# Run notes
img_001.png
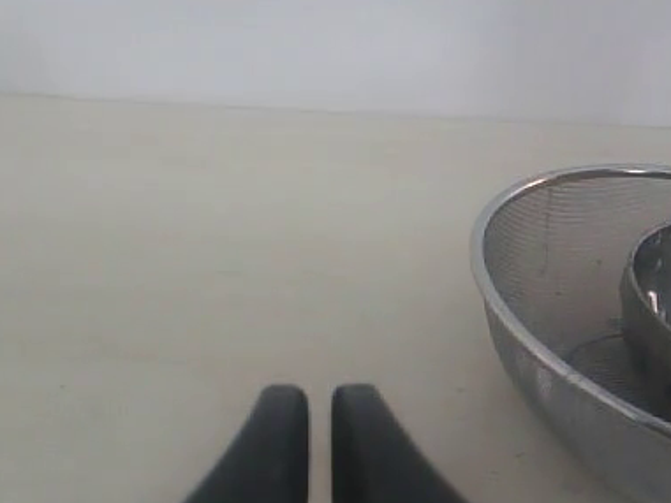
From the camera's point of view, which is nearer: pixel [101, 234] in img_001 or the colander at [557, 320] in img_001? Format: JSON {"answer": "colander at [557, 320] in img_001"}
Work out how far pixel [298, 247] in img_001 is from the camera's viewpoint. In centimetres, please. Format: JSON {"answer_cm": 49.1}
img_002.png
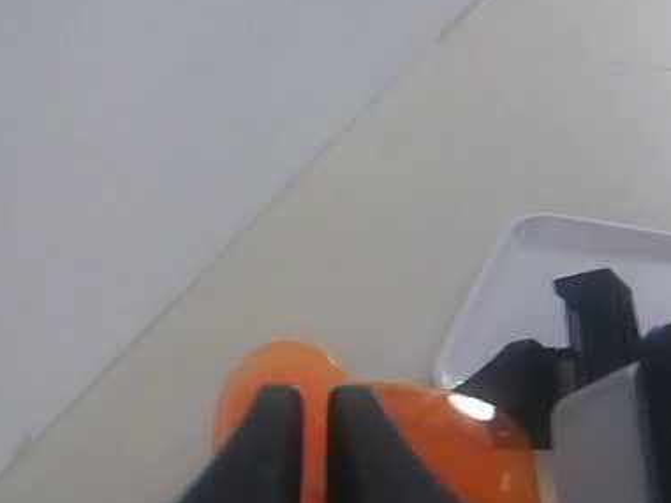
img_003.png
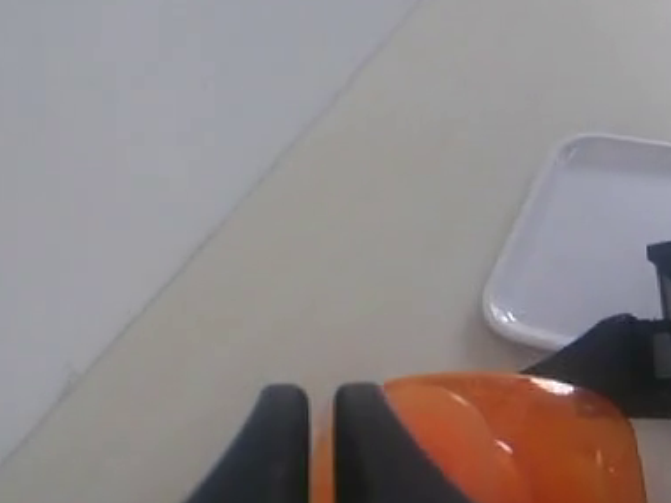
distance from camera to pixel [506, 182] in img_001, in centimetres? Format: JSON {"answer_cm": 58.5}
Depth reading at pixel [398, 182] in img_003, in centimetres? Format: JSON {"answer_cm": 60.4}
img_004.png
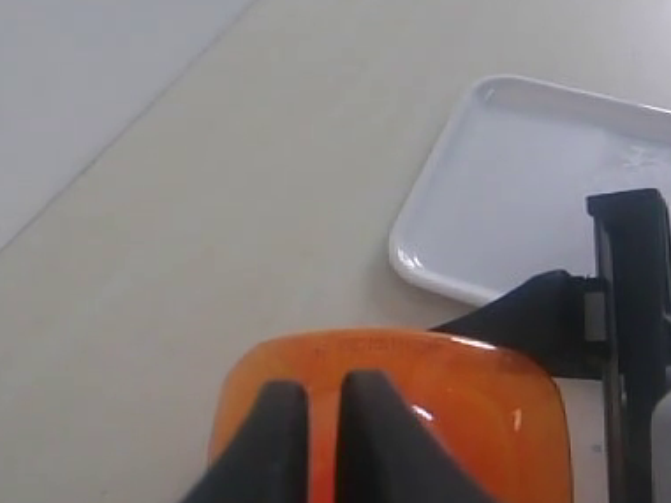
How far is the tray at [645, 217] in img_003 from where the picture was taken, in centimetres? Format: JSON {"answer_cm": 53.4}
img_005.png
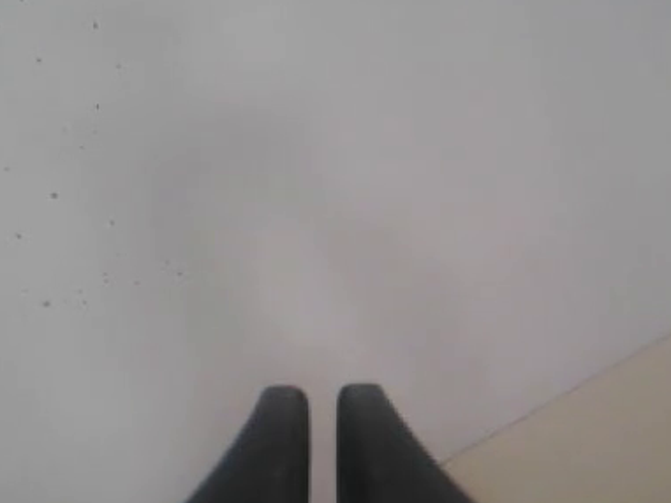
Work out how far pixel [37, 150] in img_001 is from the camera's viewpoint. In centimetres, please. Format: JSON {"answer_cm": 58.2}
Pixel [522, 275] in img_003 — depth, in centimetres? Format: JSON {"answer_cm": 51.9}
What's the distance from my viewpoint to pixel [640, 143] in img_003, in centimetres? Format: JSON {"answer_cm": 57.7}
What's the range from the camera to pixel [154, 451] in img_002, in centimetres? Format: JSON {"answer_cm": 51.6}
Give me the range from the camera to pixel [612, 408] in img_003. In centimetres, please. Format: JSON {"answer_cm": 24.4}
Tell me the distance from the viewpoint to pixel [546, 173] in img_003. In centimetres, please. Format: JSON {"answer_cm": 57.3}
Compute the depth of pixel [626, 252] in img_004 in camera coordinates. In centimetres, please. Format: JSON {"answer_cm": 24.6}
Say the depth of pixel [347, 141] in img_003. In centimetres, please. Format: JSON {"answer_cm": 64.7}
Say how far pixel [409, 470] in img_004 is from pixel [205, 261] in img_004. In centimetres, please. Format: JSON {"answer_cm": 40.8}
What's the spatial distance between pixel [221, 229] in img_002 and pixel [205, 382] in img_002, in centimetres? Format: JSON {"answer_cm": 12.1}
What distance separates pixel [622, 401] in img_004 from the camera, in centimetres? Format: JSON {"answer_cm": 23.6}
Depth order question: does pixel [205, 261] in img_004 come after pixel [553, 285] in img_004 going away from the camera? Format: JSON {"answer": true}
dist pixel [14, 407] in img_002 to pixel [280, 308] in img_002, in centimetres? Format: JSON {"answer_cm": 18.0}
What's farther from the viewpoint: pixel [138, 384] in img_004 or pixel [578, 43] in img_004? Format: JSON {"answer": "pixel [578, 43] in img_004"}
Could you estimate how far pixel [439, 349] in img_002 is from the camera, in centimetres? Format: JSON {"answer_cm": 53.2}
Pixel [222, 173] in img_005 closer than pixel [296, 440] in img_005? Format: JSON {"answer": false}
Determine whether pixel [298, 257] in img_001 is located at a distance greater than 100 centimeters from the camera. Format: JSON {"answer": false}
